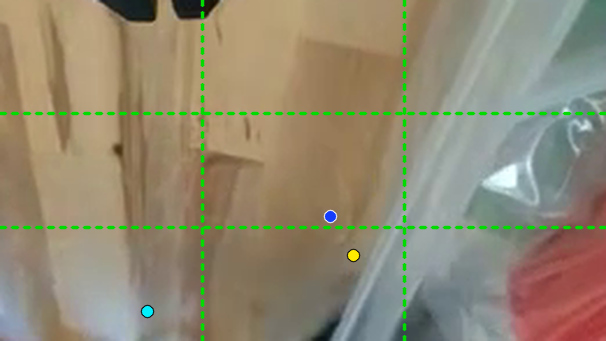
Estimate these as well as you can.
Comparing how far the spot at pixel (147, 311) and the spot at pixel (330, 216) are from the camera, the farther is the spot at pixel (147, 311).
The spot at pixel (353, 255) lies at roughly forty-three centimetres from the camera.
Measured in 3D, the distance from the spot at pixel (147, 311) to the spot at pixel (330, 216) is eighteen centimetres.
